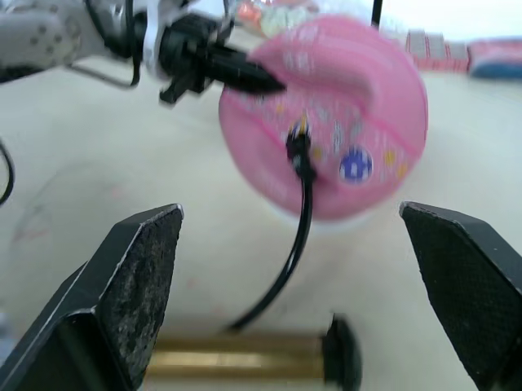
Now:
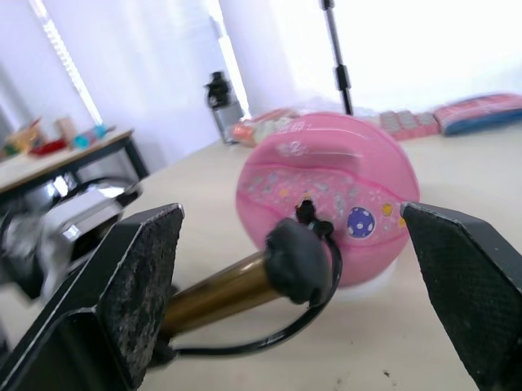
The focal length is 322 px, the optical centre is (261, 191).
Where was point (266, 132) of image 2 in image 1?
[276, 21]
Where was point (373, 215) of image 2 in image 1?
[371, 158]
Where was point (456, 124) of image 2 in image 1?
[489, 67]
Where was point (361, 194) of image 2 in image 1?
[365, 133]
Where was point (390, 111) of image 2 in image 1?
[421, 31]
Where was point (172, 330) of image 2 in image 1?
hidden
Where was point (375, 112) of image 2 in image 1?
[404, 27]
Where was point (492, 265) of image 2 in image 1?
on the gripper
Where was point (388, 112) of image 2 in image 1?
[419, 33]
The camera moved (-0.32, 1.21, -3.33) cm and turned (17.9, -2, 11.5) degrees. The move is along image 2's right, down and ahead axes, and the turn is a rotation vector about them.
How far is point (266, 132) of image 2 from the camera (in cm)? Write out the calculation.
Match in image 1: (276, 21)
Lens distortion: small
With the camera's turn undone = (276, 21) rotated by (-17.9, 2, -11.5) degrees = (264, 133)
Shift in x = 264 − 266 = -2 px, too small to triangulate
Depth by eye ≈ 77.2 cm
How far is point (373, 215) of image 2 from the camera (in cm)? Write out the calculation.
Match in image 1: (371, 158)
Lens distortion: small
With the camera's turn undone = (371, 158) rotated by (-17.9, 2, -11.5) degrees = (386, 236)
Shift in y = 236 − 215 = 21 px
Pixels from centre = 236 − 191 = 45 px
Depth = (focal length × move down − pixels from centre × move ahead) ÷ shift = (322 × 1.21 − 45 × (-3.33)) ÷ 21 = (389.62 − (-149.85)) ÷ 21 = 539.47 ÷ 21 = 25.7 cm
